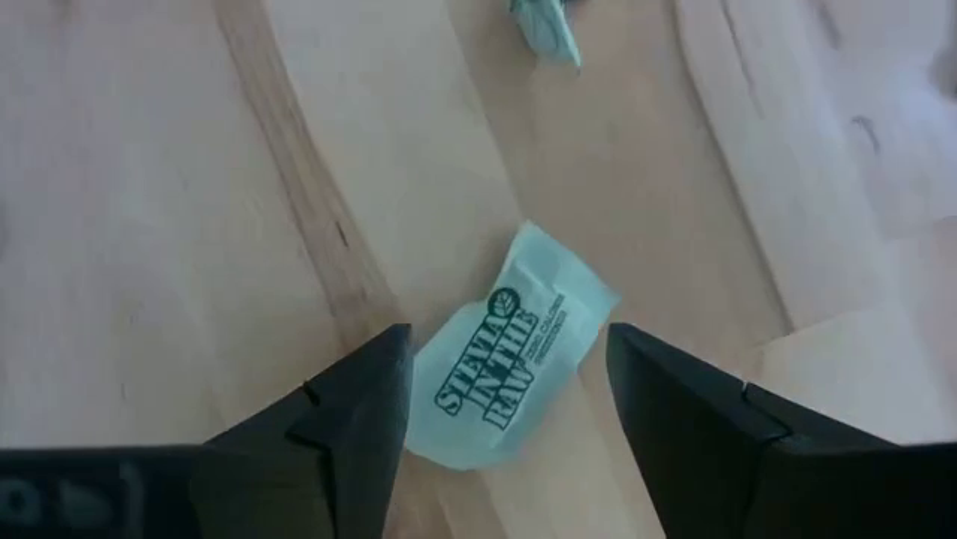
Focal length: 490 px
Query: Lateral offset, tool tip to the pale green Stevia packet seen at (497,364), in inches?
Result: left: 0.2 in
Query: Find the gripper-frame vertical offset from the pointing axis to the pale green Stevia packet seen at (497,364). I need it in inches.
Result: down: 0.3 in
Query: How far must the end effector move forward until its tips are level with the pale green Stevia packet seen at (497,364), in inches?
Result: 0.3 in
